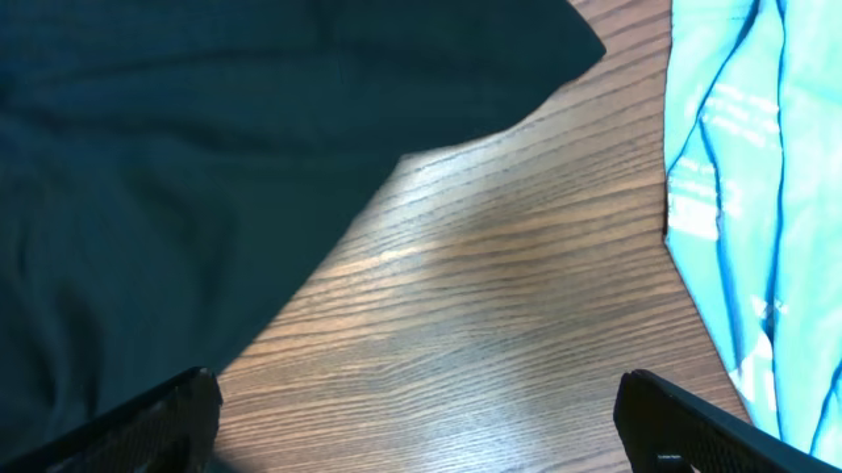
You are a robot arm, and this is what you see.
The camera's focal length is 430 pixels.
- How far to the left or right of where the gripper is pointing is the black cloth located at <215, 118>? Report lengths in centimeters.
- 14 centimeters left
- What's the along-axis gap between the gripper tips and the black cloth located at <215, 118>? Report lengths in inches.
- About 8 inches
